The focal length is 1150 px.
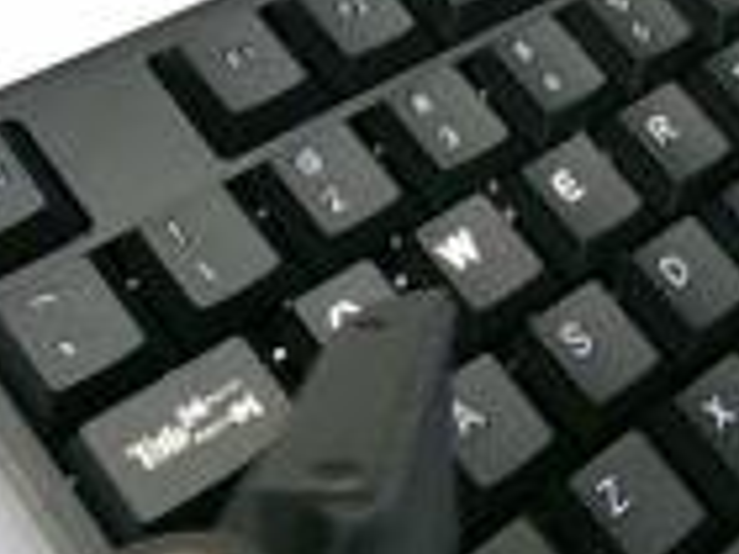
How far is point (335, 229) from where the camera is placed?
151 mm

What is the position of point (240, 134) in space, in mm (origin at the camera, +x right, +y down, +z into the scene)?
(-16, -19, 158)

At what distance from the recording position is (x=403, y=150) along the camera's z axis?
16.1 centimetres

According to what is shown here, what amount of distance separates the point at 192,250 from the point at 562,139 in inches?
2.19

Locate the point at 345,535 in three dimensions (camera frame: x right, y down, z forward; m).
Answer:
(-0.001, 0.016, 0.072)

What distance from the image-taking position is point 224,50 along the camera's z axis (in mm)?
162

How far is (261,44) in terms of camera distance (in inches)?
6.41

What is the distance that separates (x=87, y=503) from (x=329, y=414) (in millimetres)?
63

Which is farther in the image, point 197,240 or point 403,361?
point 197,240

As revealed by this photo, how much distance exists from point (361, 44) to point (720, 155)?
0.178 ft

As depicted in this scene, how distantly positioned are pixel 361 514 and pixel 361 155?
3.54 inches

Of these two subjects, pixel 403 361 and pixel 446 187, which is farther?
pixel 446 187

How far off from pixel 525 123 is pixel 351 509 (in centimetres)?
10.3

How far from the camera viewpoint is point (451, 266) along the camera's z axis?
15.1 centimetres

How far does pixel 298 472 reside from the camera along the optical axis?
0.08m

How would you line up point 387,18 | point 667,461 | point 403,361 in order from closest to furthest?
point 403,361, point 667,461, point 387,18

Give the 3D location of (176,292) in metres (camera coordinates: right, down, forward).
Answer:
(-0.023, 0.002, 0.146)

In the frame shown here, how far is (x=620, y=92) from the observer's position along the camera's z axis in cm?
17.0

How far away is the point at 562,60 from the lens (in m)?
0.17

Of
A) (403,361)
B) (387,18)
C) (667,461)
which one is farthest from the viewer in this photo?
(387,18)

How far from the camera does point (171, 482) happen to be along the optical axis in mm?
135

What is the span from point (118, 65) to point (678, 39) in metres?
0.08
